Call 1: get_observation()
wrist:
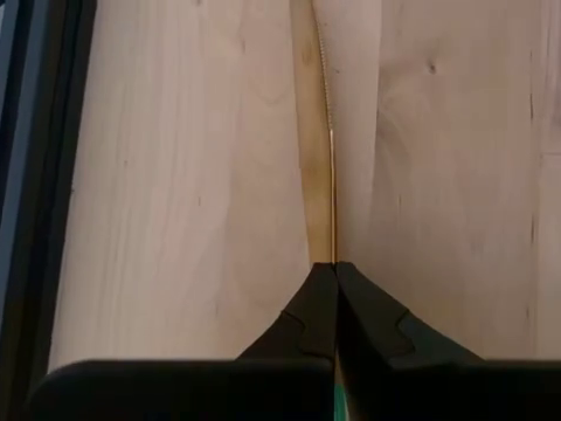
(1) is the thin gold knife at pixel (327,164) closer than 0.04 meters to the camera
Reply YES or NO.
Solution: NO
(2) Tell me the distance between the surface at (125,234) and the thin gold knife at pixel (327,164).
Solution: 0.068 meters
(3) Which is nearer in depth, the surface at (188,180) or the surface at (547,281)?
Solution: the surface at (547,281)
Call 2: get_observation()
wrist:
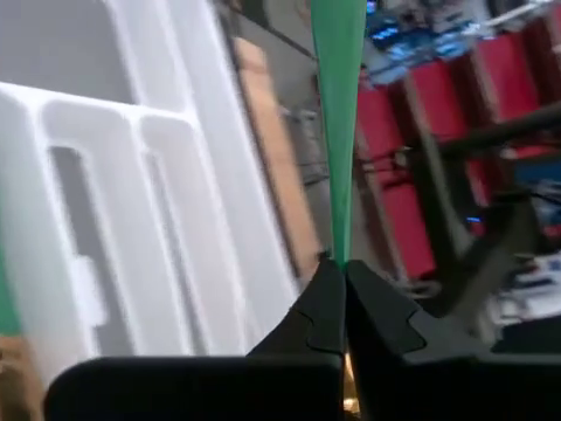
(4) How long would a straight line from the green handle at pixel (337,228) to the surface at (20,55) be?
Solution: 0.232 meters
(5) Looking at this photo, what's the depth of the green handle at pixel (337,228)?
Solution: 0.098 meters
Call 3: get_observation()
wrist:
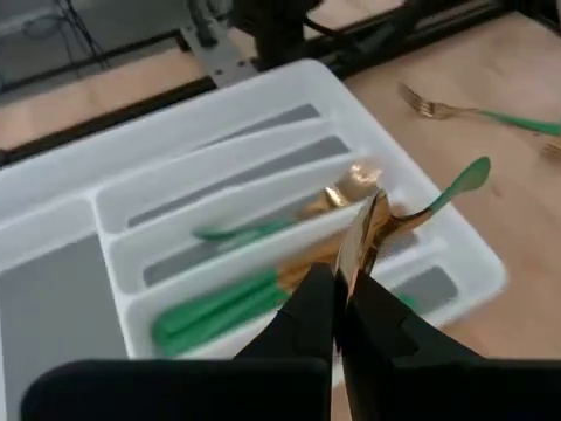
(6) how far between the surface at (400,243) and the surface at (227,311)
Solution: 0.157 meters
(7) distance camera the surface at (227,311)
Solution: 0.305 meters
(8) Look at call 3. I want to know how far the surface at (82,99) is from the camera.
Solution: 0.483 meters
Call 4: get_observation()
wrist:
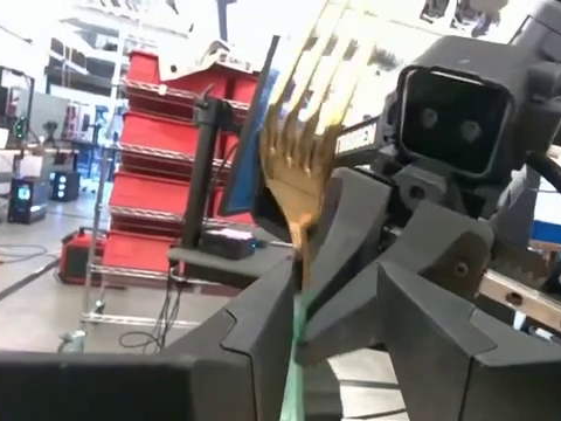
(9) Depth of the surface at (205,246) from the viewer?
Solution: 1.010 meters
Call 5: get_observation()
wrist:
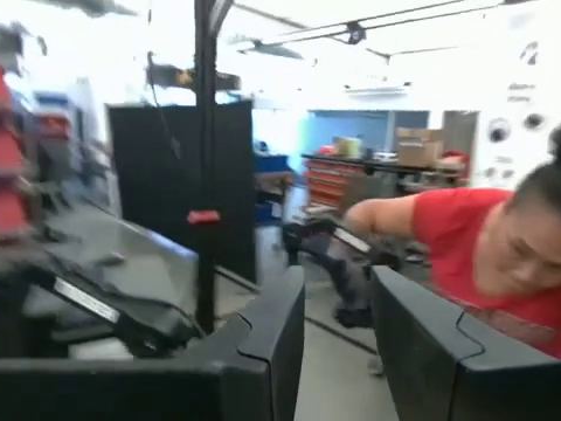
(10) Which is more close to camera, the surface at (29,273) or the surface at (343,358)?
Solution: the surface at (29,273)
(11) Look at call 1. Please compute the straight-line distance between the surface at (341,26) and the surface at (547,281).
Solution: 0.091 meters
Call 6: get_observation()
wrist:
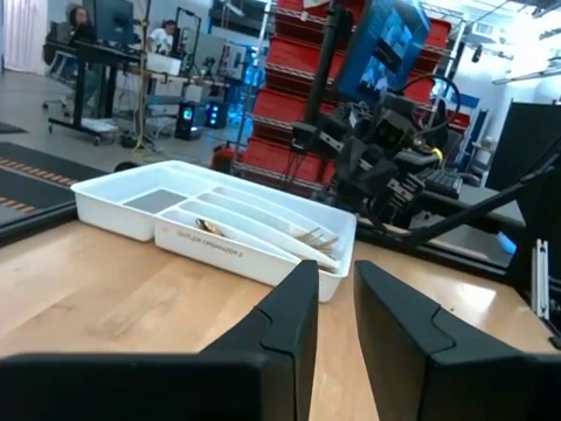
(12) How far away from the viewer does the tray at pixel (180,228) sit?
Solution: 0.493 meters
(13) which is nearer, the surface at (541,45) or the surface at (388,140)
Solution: the surface at (388,140)
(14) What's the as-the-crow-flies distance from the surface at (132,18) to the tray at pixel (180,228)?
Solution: 4.352 meters
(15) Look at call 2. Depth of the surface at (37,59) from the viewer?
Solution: 0.238 meters
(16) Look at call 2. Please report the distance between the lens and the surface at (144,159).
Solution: 0.238 meters
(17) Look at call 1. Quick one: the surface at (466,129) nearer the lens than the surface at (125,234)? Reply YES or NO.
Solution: YES
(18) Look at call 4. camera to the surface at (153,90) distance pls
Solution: 2.092 meters
